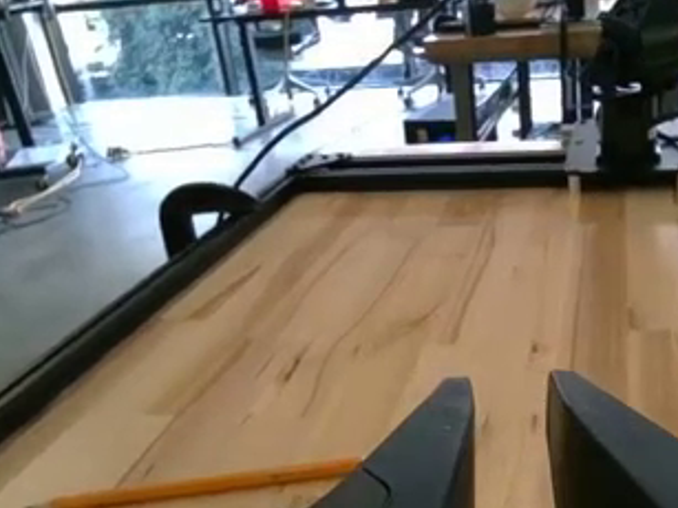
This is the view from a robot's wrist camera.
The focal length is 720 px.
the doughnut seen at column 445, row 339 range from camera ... Not in this picture.
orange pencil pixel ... column 204, row 484
